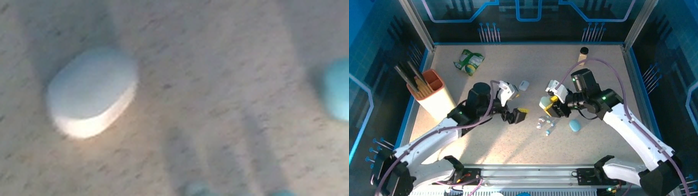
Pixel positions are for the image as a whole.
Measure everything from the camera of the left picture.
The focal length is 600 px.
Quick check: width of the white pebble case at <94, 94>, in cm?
6.1 centimetres
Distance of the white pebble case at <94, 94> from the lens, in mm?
343 millimetres
